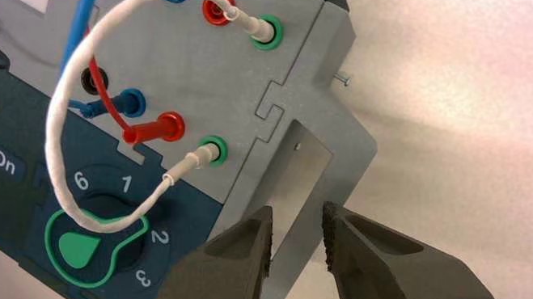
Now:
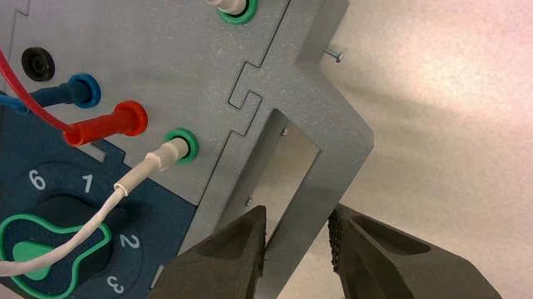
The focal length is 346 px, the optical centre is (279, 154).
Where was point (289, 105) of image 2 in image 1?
[307, 116]
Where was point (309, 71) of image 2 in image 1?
[322, 89]
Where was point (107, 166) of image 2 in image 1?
[146, 169]
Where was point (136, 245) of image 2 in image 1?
[165, 240]
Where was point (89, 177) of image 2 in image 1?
[128, 178]
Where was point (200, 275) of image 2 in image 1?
on the gripper
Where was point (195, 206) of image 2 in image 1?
[221, 204]
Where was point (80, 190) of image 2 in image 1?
[119, 190]
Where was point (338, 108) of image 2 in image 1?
[346, 119]
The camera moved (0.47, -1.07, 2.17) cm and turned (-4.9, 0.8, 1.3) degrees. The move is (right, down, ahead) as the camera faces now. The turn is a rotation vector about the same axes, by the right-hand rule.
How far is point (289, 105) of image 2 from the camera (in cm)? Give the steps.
Match in image 1: (307, 116)
Lens distortion: small
With the camera's turn undone = (307, 116) rotated by (4.9, -0.8, -1.3) degrees = (301, 85)
Parallax in y = 85 - 105 = -20 px
Pixels from centre = 85 - 154 = -69 px
Depth = (focal length * move down - pixels from centre * move ahead) / parallax = (346 * (-1.07) - (-69) * 2.17) / (-20) = (-370.22 - (-149.73)) / (-20) = -220.49 / (-20) = 11.0 cm
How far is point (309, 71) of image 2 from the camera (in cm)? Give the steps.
Match in image 1: (322, 89)
Lens distortion: small
With the camera's turn undone = (322, 89) rotated by (4.9, -0.8, -1.3) degrees = (316, 57)
Parallax in y = 57 - 71 = -14 px
Pixels from centre = 57 - 154 = -97 px
Depth = (focal length * move down - pixels from centre * move ahead) / parallax = (346 * (-1.07) - (-97) * 2.17) / (-14) = (-370.22 - (-210.49)) / (-14) = -159.73 / (-14) = 11.4 cm
